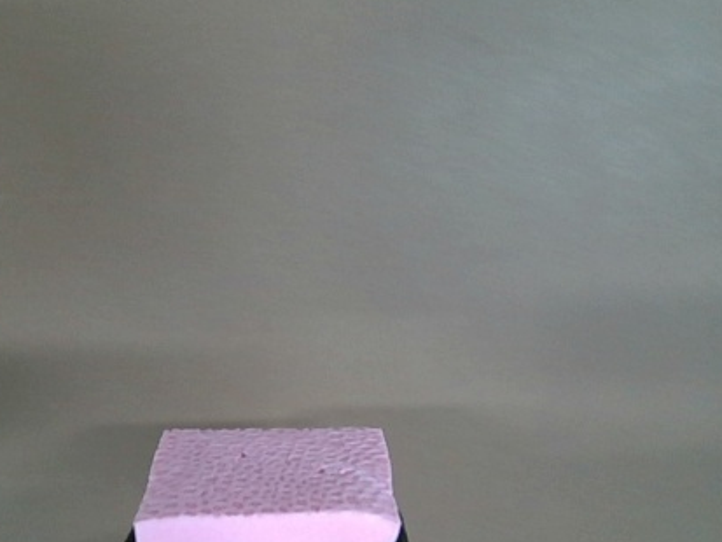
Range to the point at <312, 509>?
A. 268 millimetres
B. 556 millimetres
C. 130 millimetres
C
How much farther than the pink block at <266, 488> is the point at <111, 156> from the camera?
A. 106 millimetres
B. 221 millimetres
A
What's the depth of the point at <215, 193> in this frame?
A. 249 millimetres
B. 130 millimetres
A
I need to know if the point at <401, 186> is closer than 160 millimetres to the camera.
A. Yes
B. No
B
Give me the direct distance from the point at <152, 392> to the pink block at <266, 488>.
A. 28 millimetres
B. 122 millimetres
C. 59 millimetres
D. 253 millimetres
B
